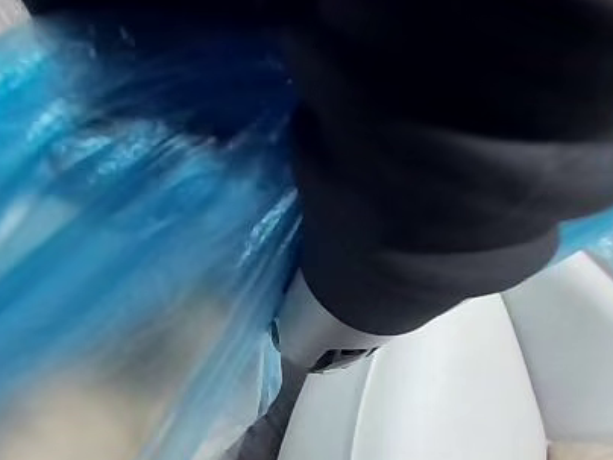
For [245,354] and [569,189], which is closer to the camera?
[569,189]

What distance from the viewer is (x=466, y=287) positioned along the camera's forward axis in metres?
0.082

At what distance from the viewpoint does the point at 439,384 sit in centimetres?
60.4

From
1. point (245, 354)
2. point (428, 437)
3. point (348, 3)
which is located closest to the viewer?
point (348, 3)

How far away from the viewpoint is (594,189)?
6.0cm

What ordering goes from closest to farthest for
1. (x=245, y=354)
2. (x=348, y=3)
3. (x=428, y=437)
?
(x=348, y=3) → (x=245, y=354) → (x=428, y=437)

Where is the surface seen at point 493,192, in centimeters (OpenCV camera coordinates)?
(2.4, -0.5, 6.0)

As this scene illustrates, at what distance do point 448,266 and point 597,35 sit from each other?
40 millimetres

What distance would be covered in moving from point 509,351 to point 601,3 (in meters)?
0.924

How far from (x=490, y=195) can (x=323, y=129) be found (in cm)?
2.6

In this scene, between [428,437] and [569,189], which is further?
[428,437]

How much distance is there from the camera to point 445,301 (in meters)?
0.088

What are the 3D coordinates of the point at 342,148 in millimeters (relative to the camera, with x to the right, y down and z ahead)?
(5, -12, 69)

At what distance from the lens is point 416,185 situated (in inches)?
2.52

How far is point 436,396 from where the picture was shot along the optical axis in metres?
0.590

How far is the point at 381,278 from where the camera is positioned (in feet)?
0.270

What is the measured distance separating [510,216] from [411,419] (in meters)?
0.562

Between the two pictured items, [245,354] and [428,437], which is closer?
[245,354]

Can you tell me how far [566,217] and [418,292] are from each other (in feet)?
0.089

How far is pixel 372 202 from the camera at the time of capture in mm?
71

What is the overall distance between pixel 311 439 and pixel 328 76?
636mm

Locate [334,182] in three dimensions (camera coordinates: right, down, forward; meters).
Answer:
(0.005, -0.007, 0.074)

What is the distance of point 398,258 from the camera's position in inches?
3.05
